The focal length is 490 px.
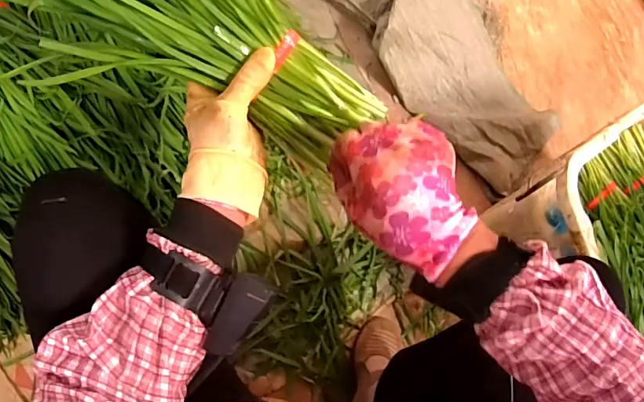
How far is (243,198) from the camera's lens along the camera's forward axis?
0.377 meters

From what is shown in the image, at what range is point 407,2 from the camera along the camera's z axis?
0.892 metres

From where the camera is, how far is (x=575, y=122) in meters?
1.150

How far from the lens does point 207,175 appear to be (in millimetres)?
361

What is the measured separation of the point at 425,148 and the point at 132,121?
47.8cm

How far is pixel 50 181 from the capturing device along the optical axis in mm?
385

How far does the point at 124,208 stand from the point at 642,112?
32.88 inches

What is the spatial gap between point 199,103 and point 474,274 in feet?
0.846

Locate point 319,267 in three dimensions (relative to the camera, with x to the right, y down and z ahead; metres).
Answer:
(-0.003, 0.109, 0.797)

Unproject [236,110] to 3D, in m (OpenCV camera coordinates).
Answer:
(-0.066, -0.071, 0.370)

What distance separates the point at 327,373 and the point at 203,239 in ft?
1.602

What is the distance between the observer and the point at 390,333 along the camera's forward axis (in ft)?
2.662

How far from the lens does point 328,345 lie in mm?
779

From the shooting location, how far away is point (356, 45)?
0.947 m

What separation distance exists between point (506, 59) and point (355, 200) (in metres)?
0.909

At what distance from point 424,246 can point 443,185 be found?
47 millimetres

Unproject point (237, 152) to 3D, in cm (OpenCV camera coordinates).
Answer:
(-6.5, -3.7, 37.1)

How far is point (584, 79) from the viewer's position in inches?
46.97
